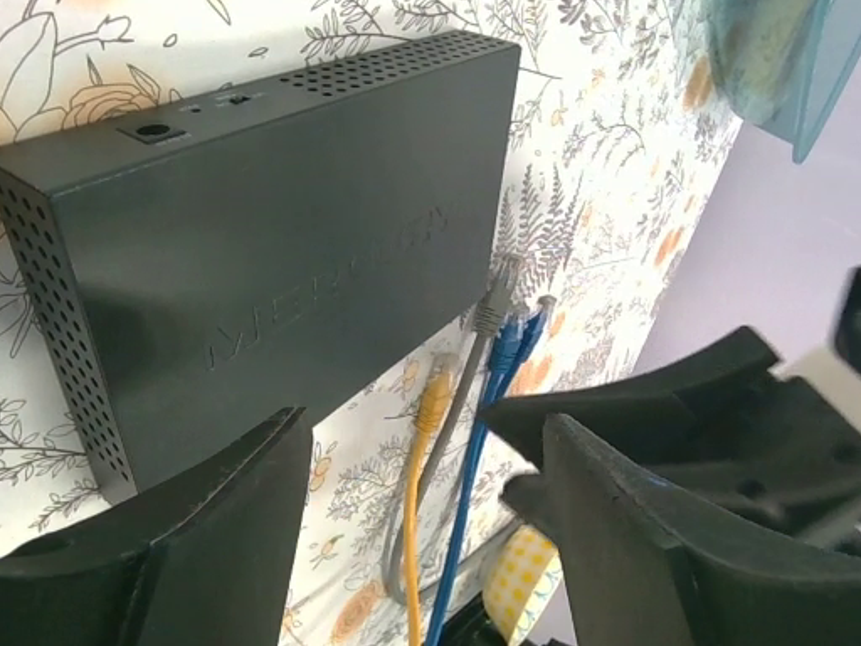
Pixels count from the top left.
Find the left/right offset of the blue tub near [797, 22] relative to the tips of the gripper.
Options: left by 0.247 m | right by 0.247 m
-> right by 0.247 m
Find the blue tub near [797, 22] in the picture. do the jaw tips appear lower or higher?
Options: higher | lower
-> lower
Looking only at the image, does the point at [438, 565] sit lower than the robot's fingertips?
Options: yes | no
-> yes
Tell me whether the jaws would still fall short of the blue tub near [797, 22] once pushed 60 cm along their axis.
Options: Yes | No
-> No
